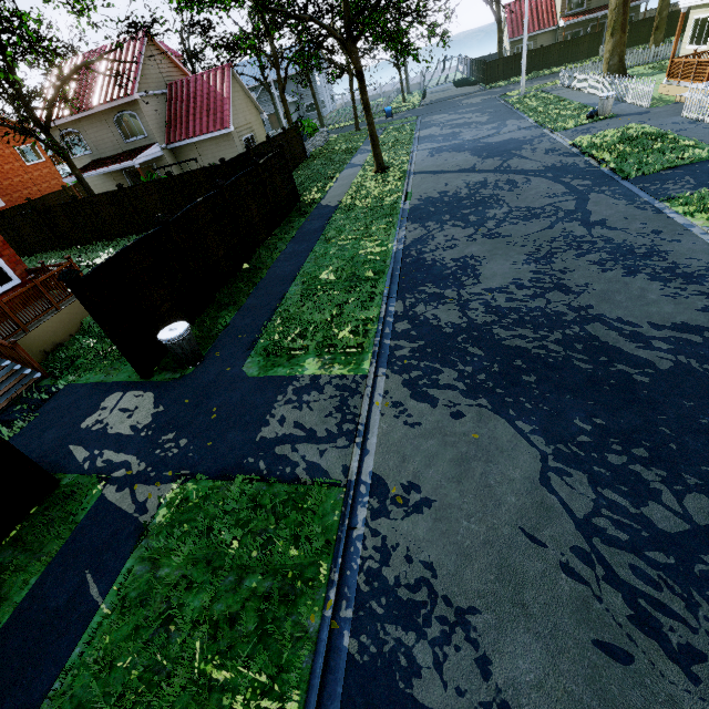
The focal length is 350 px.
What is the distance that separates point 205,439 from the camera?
609cm

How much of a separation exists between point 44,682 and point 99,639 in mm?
547

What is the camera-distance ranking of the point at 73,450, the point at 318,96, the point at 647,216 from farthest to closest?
the point at 318,96 > the point at 647,216 > the point at 73,450

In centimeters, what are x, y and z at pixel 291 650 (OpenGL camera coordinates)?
(-64, -302, -361)

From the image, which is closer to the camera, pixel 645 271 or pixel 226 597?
pixel 226 597

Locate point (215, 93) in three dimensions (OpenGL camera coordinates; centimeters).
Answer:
(-961, 1803, -2450)

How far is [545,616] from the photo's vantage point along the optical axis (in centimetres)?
337

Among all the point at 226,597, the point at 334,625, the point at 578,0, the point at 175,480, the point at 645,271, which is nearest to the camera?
the point at 334,625

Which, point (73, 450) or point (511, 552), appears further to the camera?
point (73, 450)

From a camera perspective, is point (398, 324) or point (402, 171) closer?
point (398, 324)

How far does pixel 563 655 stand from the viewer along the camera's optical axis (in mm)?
3135

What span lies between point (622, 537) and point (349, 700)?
3143mm

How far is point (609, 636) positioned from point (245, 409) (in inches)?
221

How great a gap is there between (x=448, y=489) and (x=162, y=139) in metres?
30.3

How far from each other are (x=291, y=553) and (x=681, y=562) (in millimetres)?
4059

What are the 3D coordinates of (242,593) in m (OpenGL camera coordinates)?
(-1.29, -2.74, -4.07)

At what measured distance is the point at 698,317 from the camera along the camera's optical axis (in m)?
5.87

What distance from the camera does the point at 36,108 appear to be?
55.4ft

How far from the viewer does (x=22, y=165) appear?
30.8 meters

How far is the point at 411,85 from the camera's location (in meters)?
58.8

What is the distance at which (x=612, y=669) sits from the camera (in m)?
3.00

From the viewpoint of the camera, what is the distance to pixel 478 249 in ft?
31.3

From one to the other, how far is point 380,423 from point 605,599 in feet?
10.7
